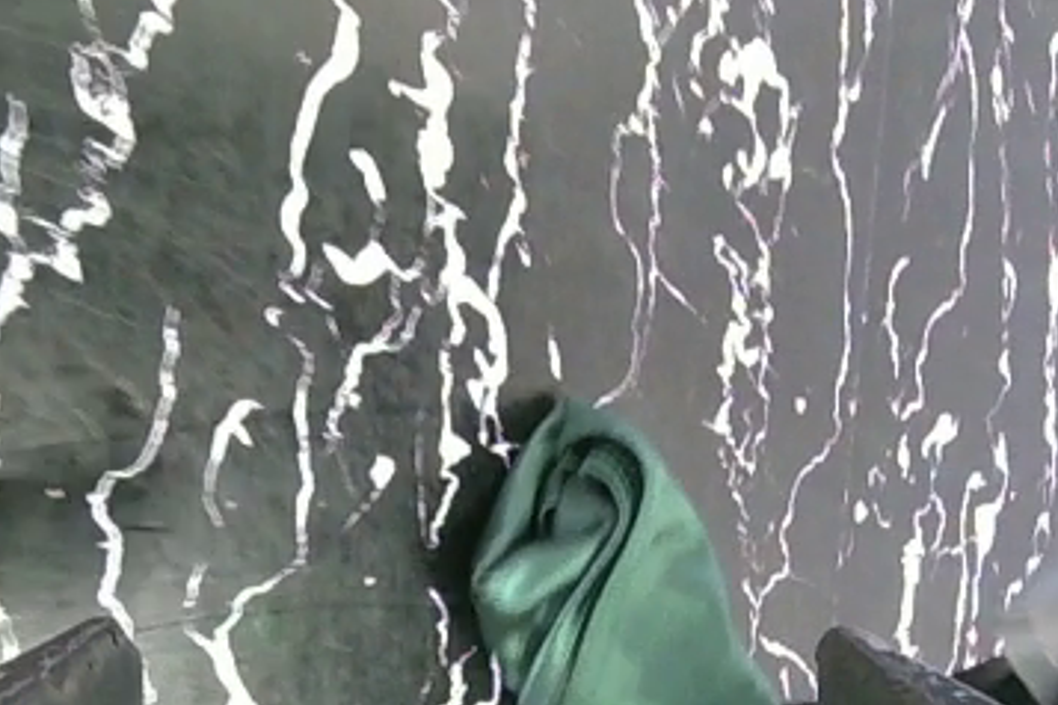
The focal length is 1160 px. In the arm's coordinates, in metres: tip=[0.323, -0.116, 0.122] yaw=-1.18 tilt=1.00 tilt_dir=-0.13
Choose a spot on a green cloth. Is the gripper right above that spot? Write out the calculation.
Green cloth: pixel (597, 587)
Where the gripper would land: (147, 569)
Error right in the image ≈ 0.103 m
Error up in the image ≈ -0.008 m
Image right, in the arm's axes = (cos(yaw), sin(yaw)) = (cos(-1.18), sin(-1.18)) = (0.381, -0.925)
Image up, in the arm's axes = (-sin(yaw), cos(yaw)) = (0.925, 0.381)
Move = error right × image right + error up × image up = 0.103 × (0.381, -0.925) + (-0.008) × (0.925, 0.381) = (0.032, -0.098) m
Target = tip + move = (0.323, -0.116) + (0.032, -0.098) = (0.355, -0.214) m
Length of the move = √(0.032² + (-0.098)²) = 0.103 m
Lined up (within 0.02 m)? 0.103 ≥ 0.02, so no
